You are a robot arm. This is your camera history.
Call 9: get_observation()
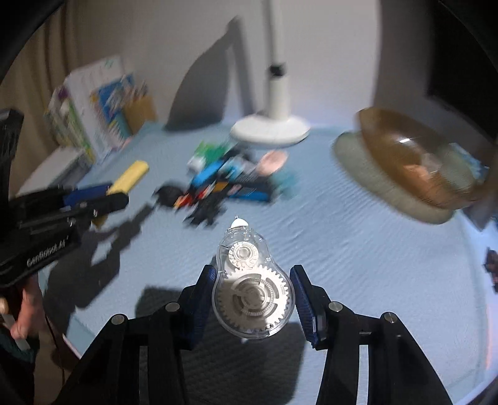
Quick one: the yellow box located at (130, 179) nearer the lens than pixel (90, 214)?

No.

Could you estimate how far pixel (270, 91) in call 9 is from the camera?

327 millimetres or so.

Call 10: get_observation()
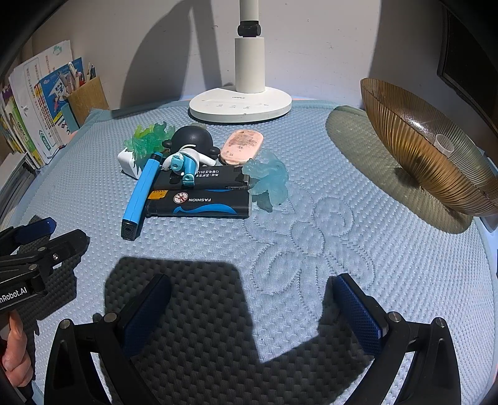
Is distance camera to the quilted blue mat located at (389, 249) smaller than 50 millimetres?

No.

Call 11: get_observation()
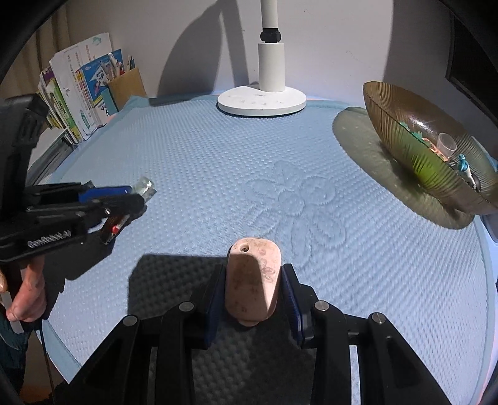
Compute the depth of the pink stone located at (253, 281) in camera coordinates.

109 millimetres from the camera.

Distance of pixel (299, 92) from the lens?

Its depth is about 293 millimetres.

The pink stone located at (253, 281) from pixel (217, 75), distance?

About 463 millimetres, straight-line.

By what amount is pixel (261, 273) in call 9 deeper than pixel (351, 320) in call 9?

43 millimetres more distance.

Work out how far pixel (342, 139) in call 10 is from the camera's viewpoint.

Around 204 millimetres.

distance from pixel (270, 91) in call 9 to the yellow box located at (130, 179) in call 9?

Roughly 322 millimetres.

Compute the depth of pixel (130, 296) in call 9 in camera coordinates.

Roughly 157 millimetres from the viewpoint.

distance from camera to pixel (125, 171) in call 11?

I'd say 211 millimetres.

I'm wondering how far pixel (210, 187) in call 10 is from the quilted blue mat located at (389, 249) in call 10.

Straight line: 146 millimetres.

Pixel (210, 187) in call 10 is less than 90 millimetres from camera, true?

No.

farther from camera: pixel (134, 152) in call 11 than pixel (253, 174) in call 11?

Yes.

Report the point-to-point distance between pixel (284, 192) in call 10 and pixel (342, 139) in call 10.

Around 134 millimetres, point to point.

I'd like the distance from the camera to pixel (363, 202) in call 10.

Close to 145 millimetres.

